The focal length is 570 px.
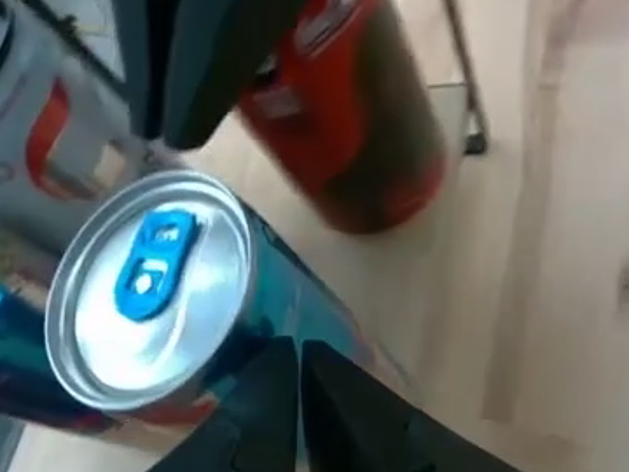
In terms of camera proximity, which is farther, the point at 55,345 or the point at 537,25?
the point at 537,25

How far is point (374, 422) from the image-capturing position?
7.1 cm

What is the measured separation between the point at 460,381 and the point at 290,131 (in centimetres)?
13.9

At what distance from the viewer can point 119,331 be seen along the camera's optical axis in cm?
10.8

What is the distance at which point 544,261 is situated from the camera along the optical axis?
0.874 feet

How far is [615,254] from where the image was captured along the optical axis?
256 millimetres

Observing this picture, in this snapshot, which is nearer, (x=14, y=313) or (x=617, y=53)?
(x=14, y=313)

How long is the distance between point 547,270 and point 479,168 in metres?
0.064

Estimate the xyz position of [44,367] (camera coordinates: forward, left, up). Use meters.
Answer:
(0.148, 0.075, -0.037)

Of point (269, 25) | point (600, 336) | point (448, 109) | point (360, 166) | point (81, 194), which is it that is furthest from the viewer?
point (448, 109)

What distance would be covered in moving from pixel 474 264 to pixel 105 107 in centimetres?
18.5

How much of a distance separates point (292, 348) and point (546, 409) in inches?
6.94

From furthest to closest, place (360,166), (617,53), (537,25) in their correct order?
1. (537,25)
2. (617,53)
3. (360,166)

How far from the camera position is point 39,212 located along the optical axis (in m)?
0.159

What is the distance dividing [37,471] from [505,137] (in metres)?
0.290

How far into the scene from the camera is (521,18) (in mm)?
334

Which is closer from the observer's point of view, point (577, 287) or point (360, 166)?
point (360, 166)

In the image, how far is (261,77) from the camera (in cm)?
16.5

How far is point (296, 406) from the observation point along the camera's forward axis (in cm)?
7.7

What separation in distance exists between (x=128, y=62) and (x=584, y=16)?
29.0cm

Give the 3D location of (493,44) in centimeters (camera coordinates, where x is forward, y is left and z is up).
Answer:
(33.3, -9.8, 10.6)

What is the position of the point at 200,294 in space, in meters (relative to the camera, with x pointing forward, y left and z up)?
(0.104, 0.022, -0.011)

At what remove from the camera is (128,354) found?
0.340 ft
